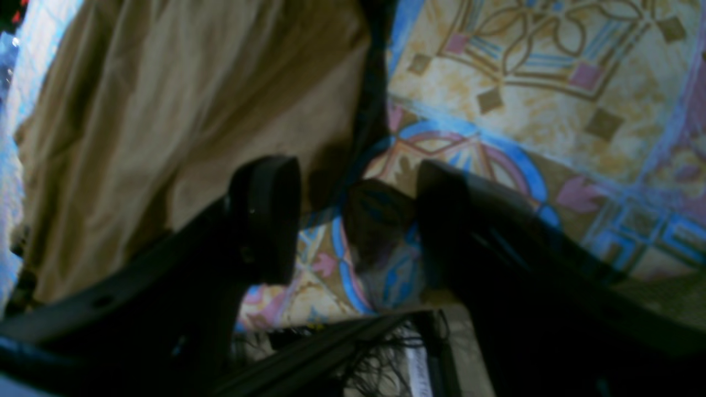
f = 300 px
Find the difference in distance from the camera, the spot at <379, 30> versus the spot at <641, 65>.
1.6 in
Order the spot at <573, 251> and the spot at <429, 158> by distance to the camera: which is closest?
the spot at <573, 251>
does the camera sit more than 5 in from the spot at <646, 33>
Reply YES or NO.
NO
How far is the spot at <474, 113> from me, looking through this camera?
4.1 in
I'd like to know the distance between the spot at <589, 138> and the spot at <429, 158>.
1.9 in
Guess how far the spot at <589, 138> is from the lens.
3.5 in
